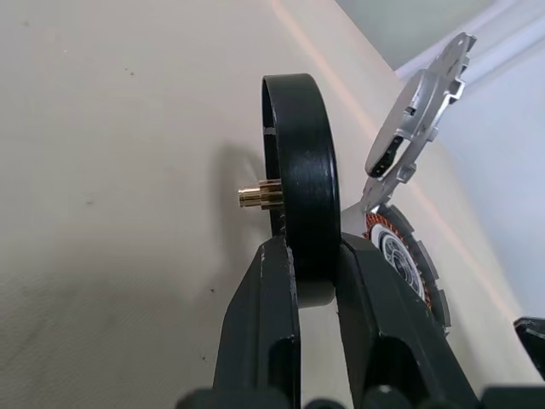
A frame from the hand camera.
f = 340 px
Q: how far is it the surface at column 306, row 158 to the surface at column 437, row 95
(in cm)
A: 7.7 centimetres.
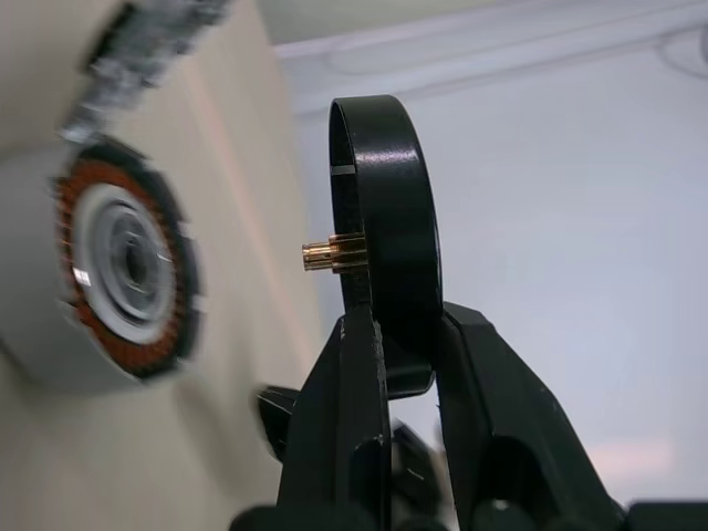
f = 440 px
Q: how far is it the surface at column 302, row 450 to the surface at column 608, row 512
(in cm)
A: 4.1 centimetres.
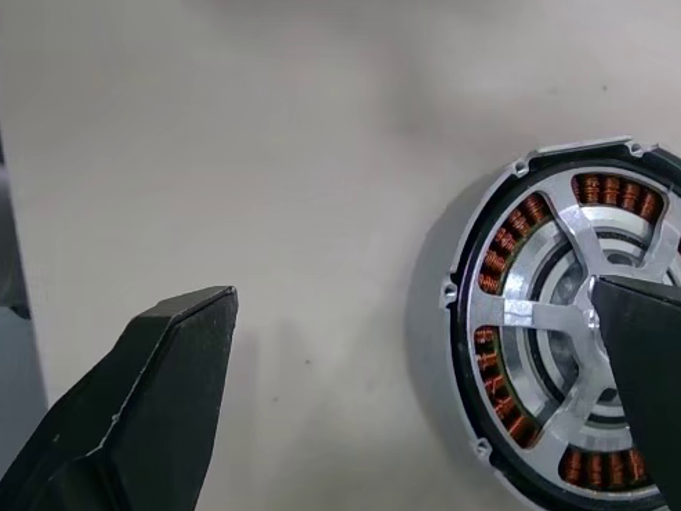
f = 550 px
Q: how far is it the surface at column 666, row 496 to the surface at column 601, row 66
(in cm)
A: 14.1 centimetres.
